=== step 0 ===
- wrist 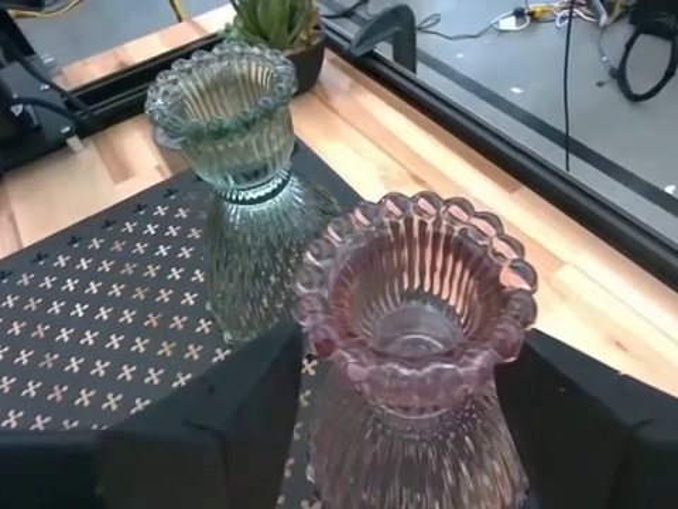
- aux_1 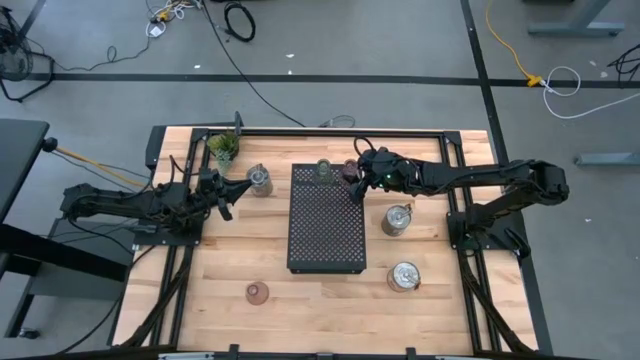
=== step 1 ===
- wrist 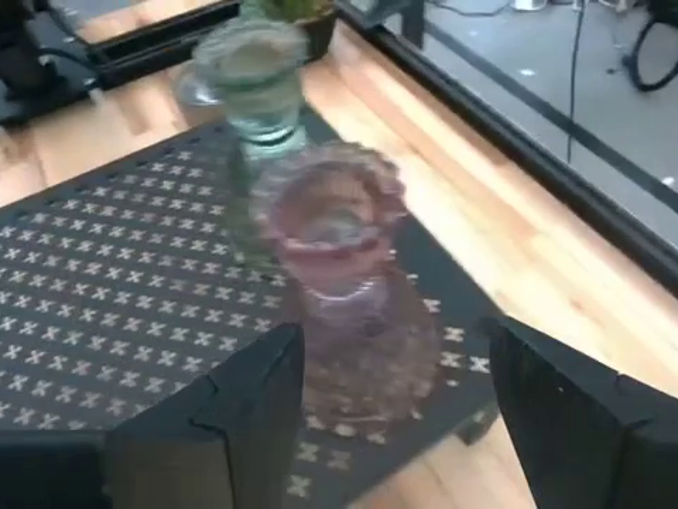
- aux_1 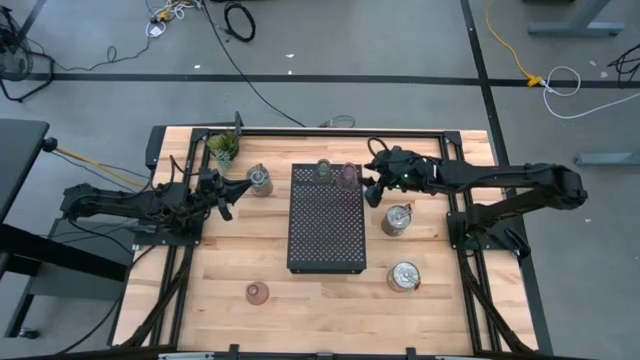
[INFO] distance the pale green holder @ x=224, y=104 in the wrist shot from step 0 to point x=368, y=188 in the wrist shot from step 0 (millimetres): 308
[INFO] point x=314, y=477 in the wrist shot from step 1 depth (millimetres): 161
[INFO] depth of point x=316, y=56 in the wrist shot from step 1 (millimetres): 539
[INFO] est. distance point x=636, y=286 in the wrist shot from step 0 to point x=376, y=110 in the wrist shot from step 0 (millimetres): 296
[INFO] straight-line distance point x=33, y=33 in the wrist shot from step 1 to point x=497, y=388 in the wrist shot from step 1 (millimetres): 598
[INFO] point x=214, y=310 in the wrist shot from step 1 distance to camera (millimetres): 205
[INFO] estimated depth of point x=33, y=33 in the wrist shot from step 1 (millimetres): 497
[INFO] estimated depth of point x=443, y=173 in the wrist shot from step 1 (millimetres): 427
